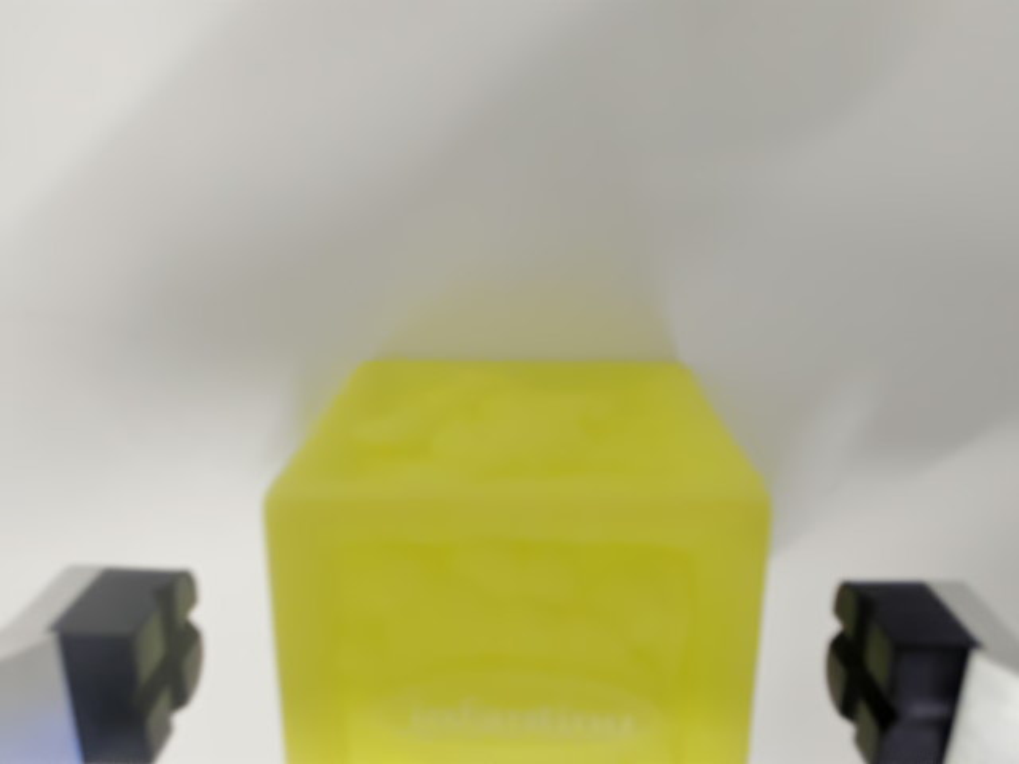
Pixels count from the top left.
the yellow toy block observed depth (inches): 3
